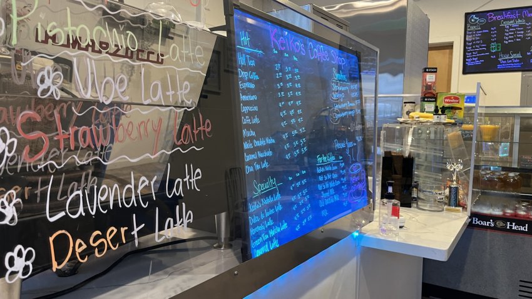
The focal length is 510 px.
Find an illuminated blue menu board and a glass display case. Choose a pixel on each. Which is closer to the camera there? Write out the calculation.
Illuminated blue menu board: pixel (298, 131), depth ≈ 153.5 cm
Glass display case: pixel (424, 163), depth ≈ 264.5 cm
Compare the depths: 153.5 < 264.5
Closer: illuminated blue menu board
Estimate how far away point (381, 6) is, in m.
3.21
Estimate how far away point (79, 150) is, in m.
1.02
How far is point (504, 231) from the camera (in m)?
2.81
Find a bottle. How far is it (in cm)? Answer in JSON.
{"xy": [389, 212], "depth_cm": 201.8}
